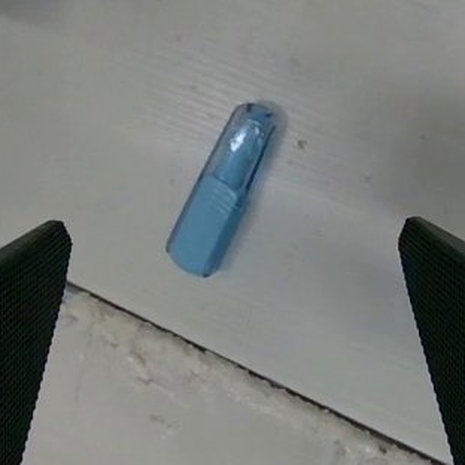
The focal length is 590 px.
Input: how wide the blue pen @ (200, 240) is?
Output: 2.4 cm.
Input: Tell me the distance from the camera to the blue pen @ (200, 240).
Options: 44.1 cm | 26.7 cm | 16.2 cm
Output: 26.7 cm
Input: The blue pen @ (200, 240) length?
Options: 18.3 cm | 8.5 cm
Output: 8.5 cm
